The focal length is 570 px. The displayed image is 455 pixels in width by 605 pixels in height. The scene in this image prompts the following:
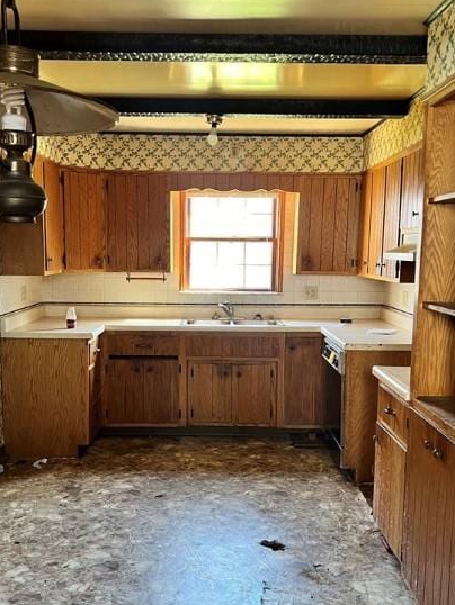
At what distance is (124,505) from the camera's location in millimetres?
3408

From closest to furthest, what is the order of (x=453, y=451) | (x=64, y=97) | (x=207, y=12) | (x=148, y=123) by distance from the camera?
(x=64, y=97) → (x=453, y=451) → (x=207, y=12) → (x=148, y=123)

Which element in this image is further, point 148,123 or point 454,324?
point 148,123

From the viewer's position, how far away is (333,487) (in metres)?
3.72

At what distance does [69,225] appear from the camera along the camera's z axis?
4.70 meters

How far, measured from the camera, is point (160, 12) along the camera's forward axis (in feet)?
7.92

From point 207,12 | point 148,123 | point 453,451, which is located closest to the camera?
point 453,451

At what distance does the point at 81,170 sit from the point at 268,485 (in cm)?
292

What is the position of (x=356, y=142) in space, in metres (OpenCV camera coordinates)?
(1.09, -1.36, 4.91)

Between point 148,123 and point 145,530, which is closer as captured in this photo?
point 145,530

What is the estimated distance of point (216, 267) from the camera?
526cm

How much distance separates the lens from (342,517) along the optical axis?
10.8 feet

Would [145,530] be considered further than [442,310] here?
Yes

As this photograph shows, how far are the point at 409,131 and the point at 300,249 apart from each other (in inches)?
57.0

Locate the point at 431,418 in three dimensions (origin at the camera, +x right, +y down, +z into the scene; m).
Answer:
(0.81, 0.46, 2.25)

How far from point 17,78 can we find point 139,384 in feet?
12.1

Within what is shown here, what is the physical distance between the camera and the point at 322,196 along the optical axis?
491 centimetres

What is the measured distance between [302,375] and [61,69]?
2835 mm

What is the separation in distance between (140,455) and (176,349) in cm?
90

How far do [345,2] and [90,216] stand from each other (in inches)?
117

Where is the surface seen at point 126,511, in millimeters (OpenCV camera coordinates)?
(-605, 1254, 3332)

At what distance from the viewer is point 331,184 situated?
4902mm

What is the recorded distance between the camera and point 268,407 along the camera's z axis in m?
4.66
